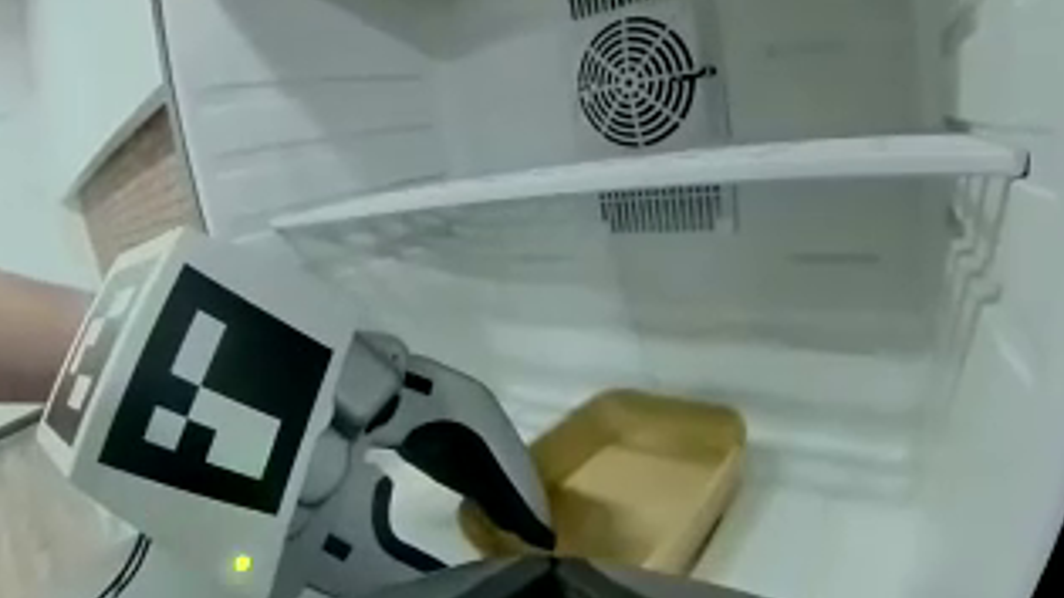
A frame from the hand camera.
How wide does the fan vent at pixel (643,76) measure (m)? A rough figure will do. I'd put it at 0.08 meters.
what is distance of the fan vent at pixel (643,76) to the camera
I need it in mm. About 304 millimeters from the camera.
